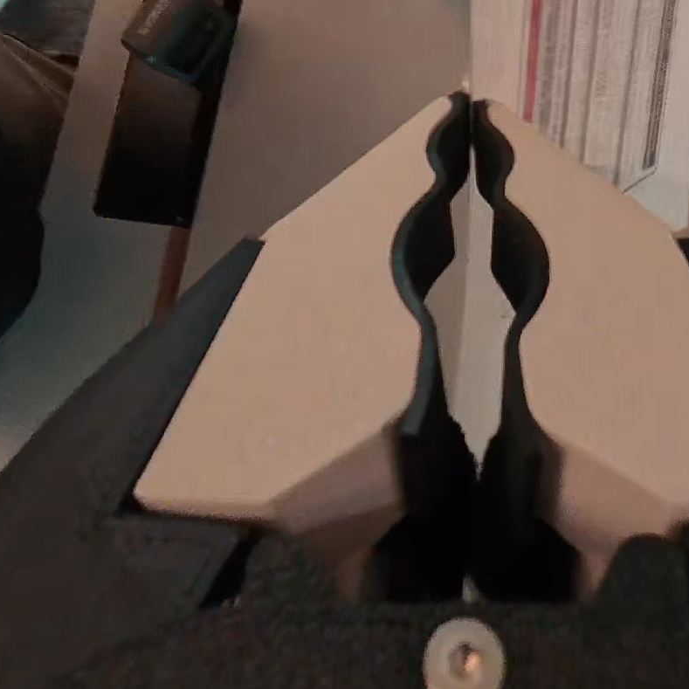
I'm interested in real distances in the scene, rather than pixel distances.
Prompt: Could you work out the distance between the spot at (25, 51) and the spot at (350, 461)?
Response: ~113.4 cm

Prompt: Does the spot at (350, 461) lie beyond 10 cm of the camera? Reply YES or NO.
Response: NO

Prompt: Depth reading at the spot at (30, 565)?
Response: ~7.1 cm

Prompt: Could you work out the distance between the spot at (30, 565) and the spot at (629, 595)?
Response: ~5.0 cm

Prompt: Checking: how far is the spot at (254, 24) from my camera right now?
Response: ~61.3 cm

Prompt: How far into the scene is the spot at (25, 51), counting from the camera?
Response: ~102.3 cm

